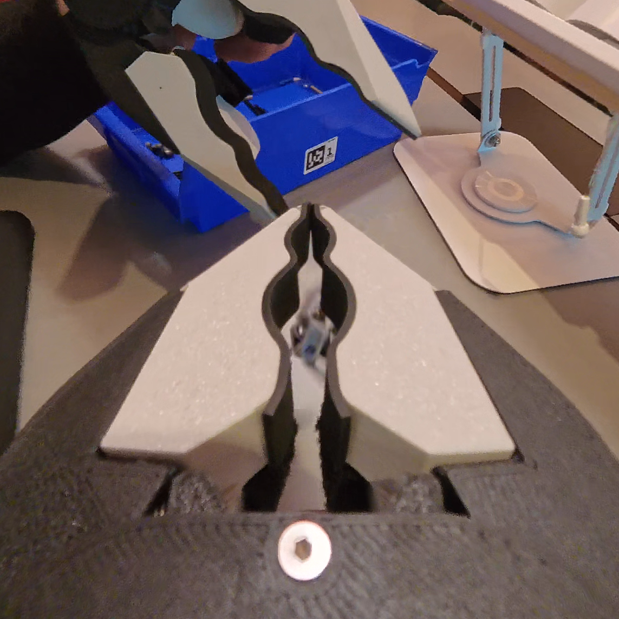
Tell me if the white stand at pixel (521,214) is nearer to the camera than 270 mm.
No.

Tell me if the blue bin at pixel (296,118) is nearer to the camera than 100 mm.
No.

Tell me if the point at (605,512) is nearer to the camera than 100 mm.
Yes.

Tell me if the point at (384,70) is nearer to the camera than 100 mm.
No.

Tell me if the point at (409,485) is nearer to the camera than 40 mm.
No.

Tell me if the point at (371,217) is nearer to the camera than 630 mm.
Yes.

